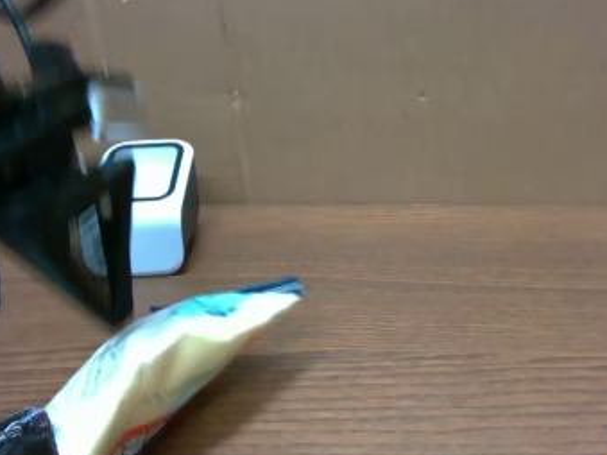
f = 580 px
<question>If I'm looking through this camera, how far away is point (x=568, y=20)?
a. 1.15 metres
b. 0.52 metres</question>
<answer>b</answer>
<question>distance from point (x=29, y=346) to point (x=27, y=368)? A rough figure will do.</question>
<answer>0.03 metres.</answer>
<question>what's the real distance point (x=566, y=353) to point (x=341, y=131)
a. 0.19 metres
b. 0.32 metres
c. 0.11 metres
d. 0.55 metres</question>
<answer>b</answer>
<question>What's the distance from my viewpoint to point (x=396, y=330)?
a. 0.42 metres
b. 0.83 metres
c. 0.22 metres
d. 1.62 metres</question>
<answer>a</answer>
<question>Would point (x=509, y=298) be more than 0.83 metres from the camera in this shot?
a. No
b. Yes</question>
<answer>a</answer>
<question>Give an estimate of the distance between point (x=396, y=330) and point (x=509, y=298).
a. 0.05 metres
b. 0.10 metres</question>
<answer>b</answer>
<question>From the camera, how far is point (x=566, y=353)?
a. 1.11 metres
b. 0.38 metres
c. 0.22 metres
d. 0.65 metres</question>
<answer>b</answer>
